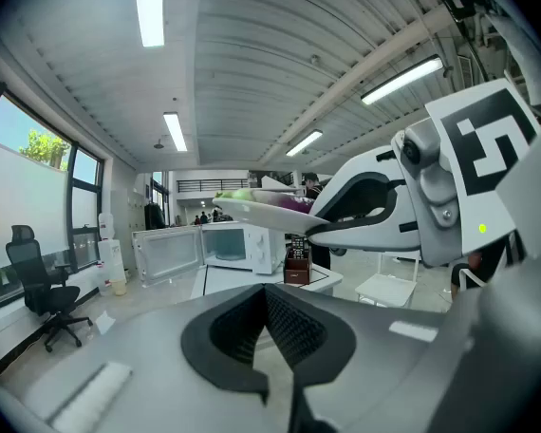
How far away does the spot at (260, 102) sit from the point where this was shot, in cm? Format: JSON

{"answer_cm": 194.9}

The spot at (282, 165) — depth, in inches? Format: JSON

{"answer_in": 173.8}

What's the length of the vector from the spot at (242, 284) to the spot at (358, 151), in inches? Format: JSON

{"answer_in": 189.0}

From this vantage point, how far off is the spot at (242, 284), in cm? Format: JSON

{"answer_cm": 57.1}

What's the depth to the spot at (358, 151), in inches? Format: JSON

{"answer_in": 148.1}

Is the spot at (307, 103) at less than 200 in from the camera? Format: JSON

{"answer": true}

